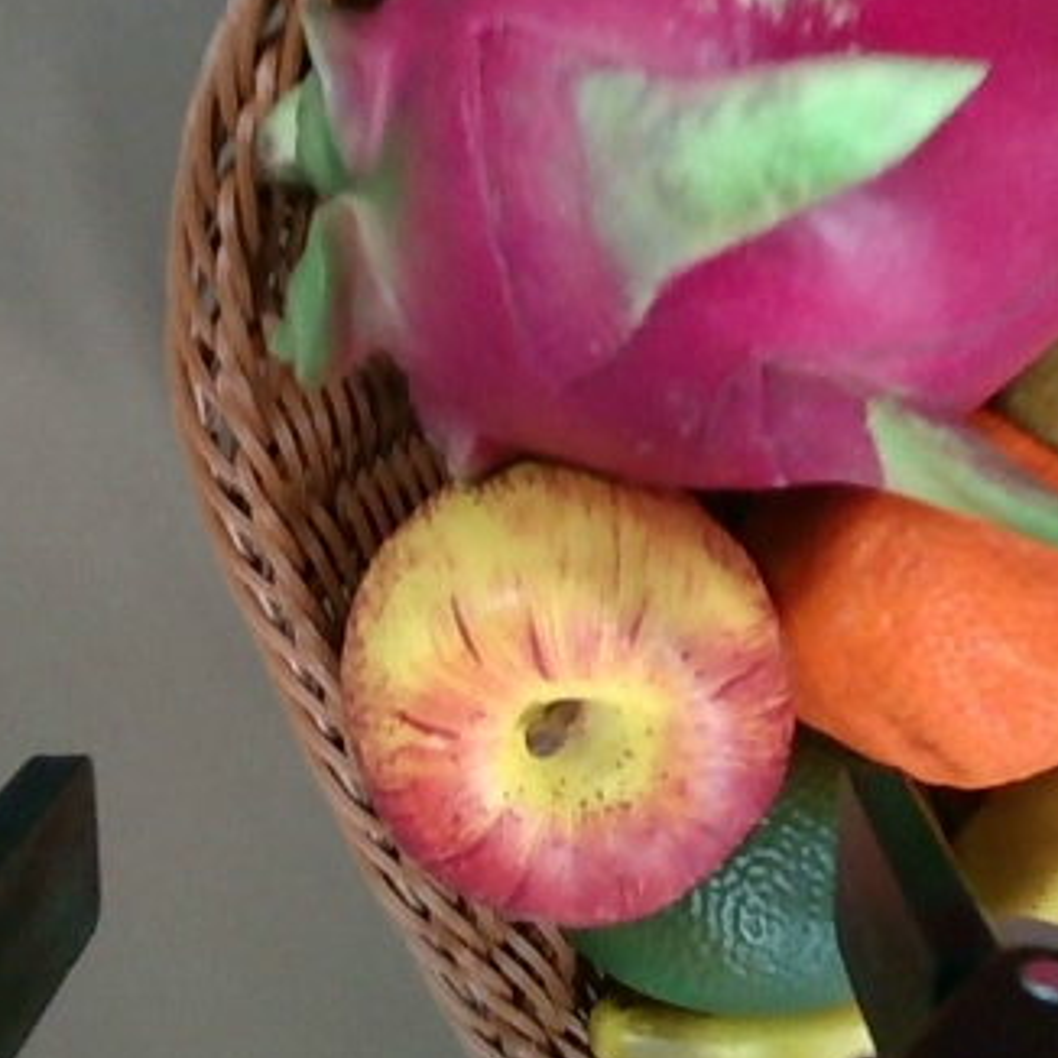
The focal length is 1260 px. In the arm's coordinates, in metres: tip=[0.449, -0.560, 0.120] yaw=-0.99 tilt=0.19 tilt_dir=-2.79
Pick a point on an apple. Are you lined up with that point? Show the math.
Apple: at (572, 722)
Where the gripper would land: (484, 754)
Offset right in the image ≈ 0.013 m
Offset up in the image ≈ -0.002 m
Image right, in the arm's axes = (cos(yaw), sin(yaw)) = (cos(-0.99), sin(-0.99)) = (0.549, -0.836)
Image up, in the arm's axes = (-sin(yaw), cos(yaw)) = (0.836, 0.549)
Move = offset right × image right + offset up × image up = 0.013 × (0.549, -0.836) + (-0.002) × (0.836, 0.549) = (0.005, -0.012) m
New position = tip + move = (0.449, -0.560) + (0.005, -0.012) = (0.454, -0.572) m
Distance to move = √(0.005² + (-0.012)²) = 0.013 m
Lined up (within 0.02 m)? 0.013 < 0.02, so yes
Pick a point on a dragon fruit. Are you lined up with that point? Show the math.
Dragon fruit: at (738, 147)
Where the gripper would land: (484, 754)
Offset right in the image ≈ 0.033 m
Offset up in the image ≈ 0.090 m
Image right, in the arm's axes = (cos(yaw), sin(yaw)) = (cos(-0.99), sin(-0.99)) = (0.549, -0.836)
Image up, in the arm's axes = (-sin(yaw), cos(yaw)) = (0.836, 0.549)
Move = offset right × image right + offset up × image up = 0.033 × (0.549, -0.836) + 0.090 × (0.836, 0.549) = (0.093, 0.022) m
New position = tip + move = (0.449, -0.560) + (0.093, 0.022) = (0.542, -0.538) m
Distance to move = √(0.093² + 0.022²) = 0.096 m
Lined up (within 0.02 m)? 0.096 ≥ 0.02, so no
